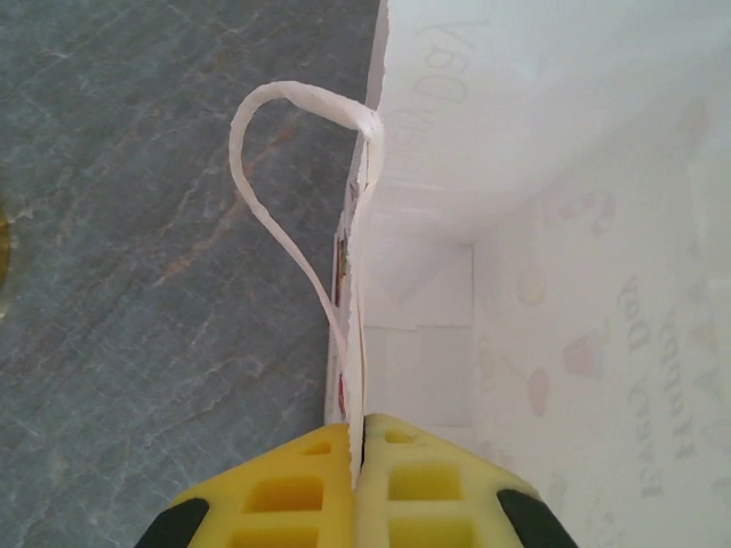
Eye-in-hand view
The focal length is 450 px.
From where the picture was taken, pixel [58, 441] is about 0.319 m away.
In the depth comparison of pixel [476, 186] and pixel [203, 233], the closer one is pixel [476, 186].
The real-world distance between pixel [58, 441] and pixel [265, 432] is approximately 0.147 m.
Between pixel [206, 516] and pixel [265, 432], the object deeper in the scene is pixel [265, 432].
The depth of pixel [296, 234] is 0.355 m.
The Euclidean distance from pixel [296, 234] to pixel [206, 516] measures 0.306 m.
